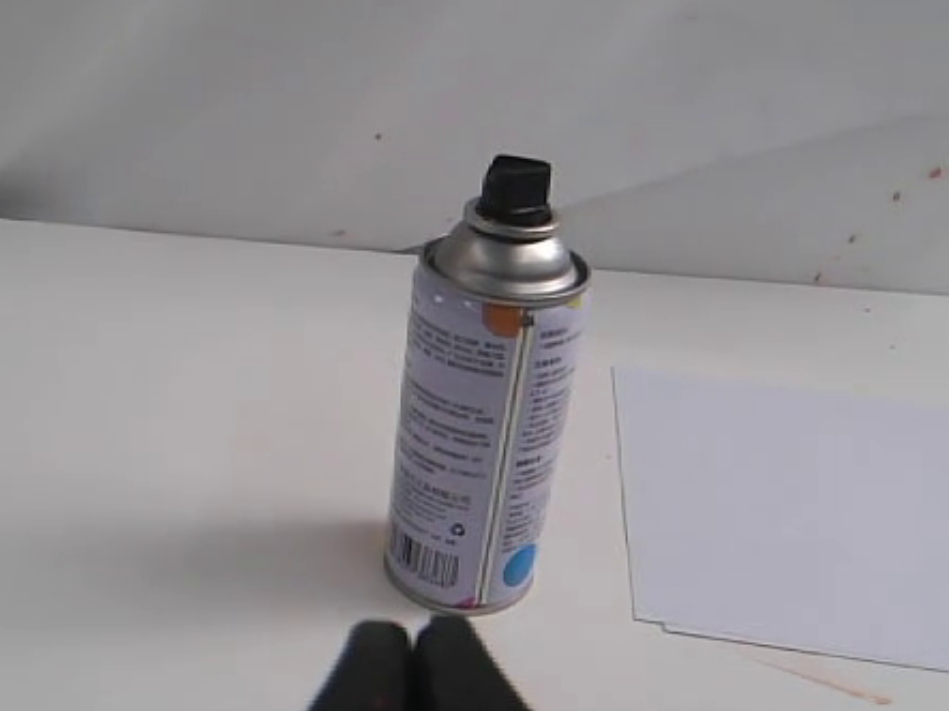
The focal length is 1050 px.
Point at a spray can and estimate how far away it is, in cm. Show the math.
Pixel: (485, 425)
Opposite edges: (404, 371), (569, 398)
Span in the image = sqrt((569 - 404)**2 + (398 - 371)**2) = 167 px
Physical span ~ 5.6 cm
Distance = focal length * physical span / span in the image = 1050 * 5.6 / 167 = 35.2 cm
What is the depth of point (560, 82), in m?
0.624
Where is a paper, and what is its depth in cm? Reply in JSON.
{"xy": [857, 525], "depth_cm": 47.2}
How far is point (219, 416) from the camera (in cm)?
50.4
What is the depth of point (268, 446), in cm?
48.5
